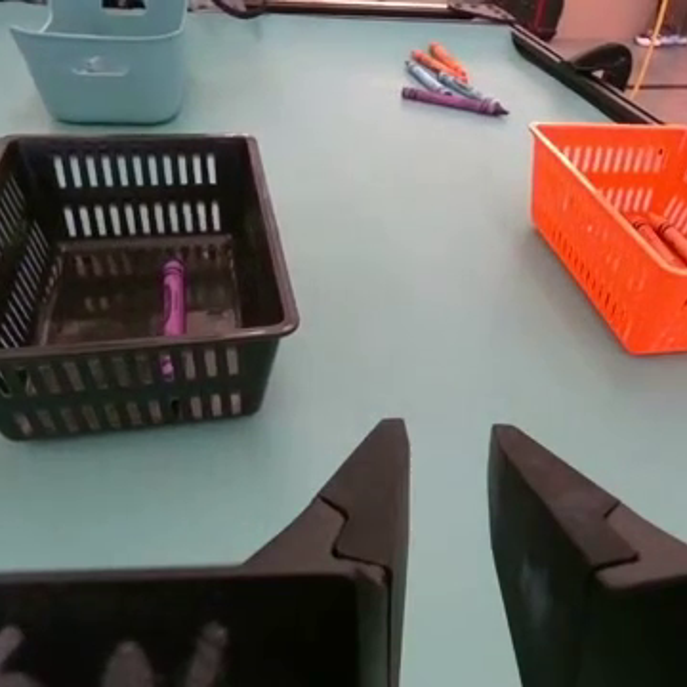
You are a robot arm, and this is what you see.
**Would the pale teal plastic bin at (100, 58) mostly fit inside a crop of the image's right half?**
No.

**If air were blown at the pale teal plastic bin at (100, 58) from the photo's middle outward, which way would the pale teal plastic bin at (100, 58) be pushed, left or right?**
Left.

